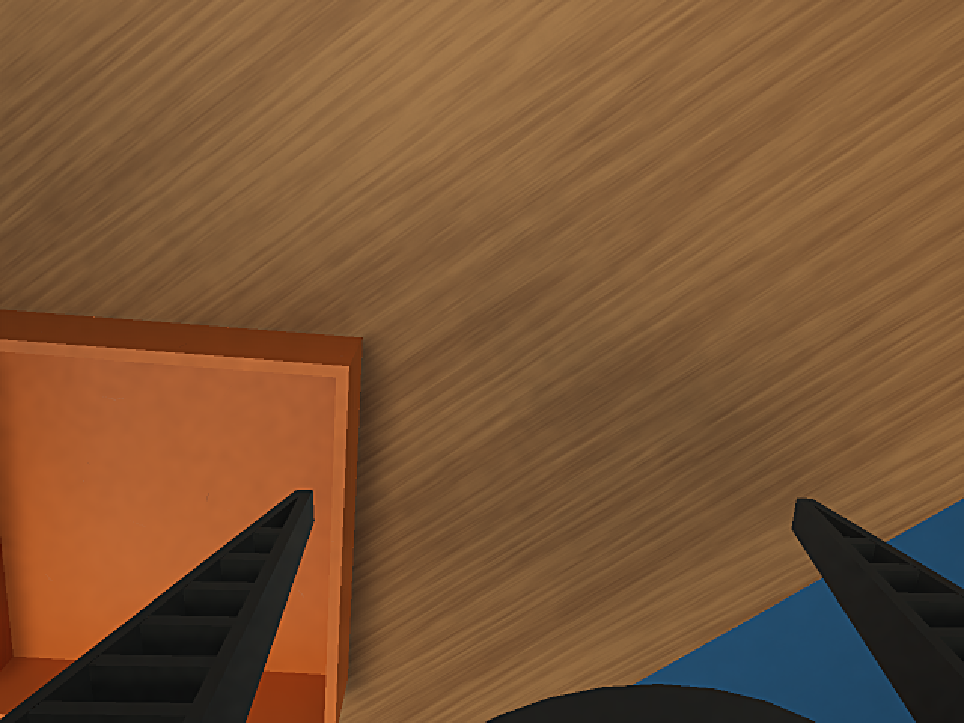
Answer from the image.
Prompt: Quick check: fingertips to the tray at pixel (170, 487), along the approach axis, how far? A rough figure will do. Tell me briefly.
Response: 130 mm in the pointing direction.

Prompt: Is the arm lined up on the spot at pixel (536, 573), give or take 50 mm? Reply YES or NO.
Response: NO

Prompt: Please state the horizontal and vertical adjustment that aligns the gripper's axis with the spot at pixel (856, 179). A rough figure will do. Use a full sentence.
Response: Move the gripper 121 mm to the right and 56 mm up.

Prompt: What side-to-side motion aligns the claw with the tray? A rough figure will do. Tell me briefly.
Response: I'd say 139 mm to the left.

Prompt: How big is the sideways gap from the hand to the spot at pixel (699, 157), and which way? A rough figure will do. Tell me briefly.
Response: My estimate is 63 mm to the right.

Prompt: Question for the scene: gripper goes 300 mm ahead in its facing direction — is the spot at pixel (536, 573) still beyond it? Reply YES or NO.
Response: NO

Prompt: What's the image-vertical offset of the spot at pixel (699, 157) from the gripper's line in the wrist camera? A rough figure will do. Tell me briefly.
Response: Offset is 64 mm up.

